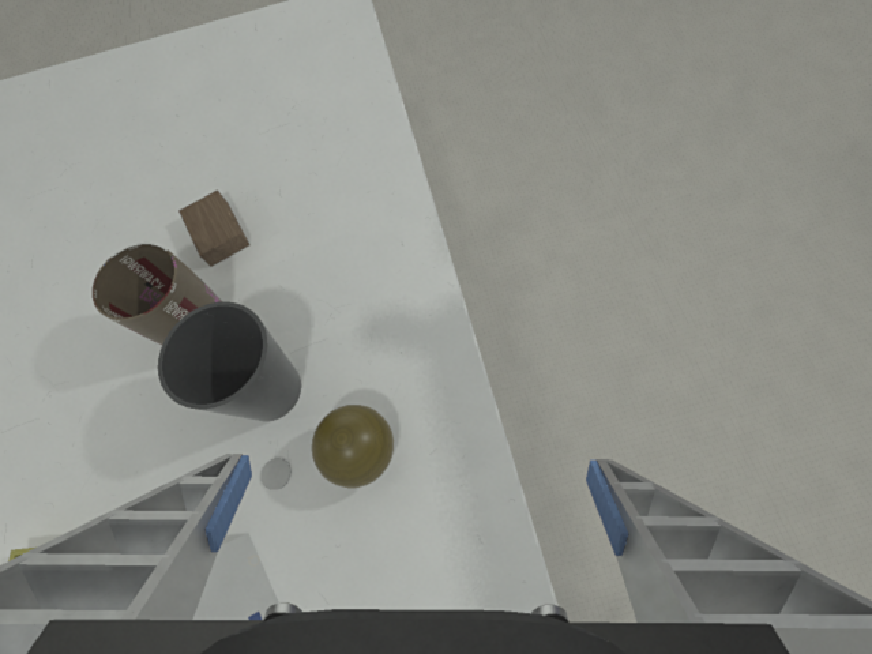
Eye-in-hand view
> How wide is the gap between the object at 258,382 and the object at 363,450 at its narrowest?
35 mm
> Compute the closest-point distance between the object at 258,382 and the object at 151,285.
25 mm
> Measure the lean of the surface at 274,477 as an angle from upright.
90 degrees
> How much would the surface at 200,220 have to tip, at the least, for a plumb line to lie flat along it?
90 degrees
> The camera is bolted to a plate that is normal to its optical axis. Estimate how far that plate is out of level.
23 degrees
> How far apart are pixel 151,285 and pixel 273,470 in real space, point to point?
179 mm
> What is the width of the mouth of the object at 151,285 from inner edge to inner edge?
59 mm
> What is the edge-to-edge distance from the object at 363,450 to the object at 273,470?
34 mm
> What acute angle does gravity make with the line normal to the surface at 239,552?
43 degrees
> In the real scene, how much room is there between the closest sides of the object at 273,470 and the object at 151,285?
110 mm
